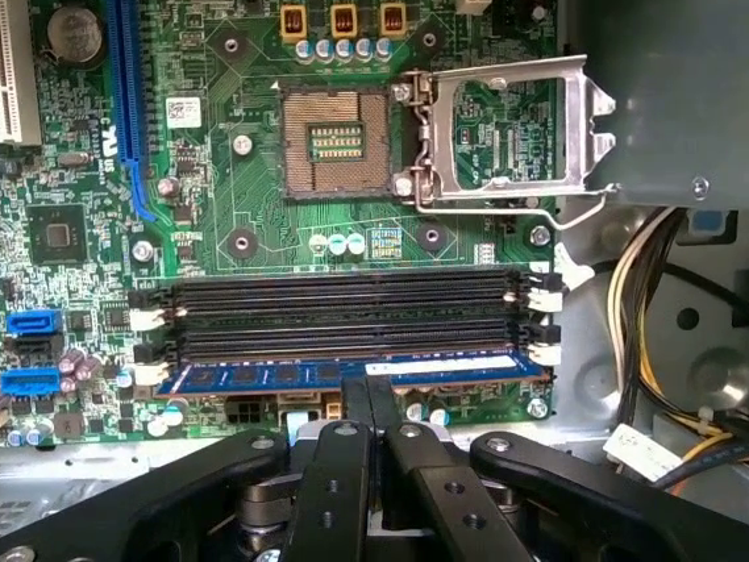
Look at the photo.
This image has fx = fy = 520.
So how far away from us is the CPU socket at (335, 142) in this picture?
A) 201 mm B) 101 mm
A
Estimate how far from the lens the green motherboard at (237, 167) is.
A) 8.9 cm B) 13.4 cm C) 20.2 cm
C
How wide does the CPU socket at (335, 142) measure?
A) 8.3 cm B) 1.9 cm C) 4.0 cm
C
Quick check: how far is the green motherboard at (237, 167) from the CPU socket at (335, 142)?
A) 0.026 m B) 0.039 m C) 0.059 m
B
